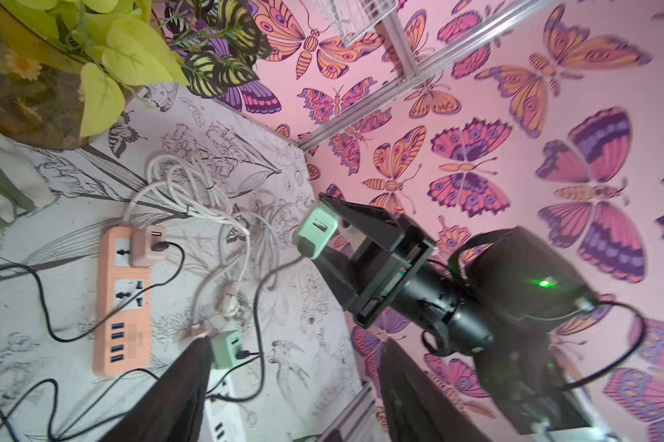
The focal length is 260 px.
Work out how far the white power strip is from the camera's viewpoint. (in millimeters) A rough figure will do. The white power strip sits about 358 mm away.
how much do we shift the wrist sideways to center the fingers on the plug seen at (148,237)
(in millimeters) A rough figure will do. That's 177 mm left.
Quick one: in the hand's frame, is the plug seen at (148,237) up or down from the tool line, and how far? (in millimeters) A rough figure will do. Move the gripper 84 mm down.
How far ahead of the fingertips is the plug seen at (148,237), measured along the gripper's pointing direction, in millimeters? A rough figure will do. Approx. 200 mm.
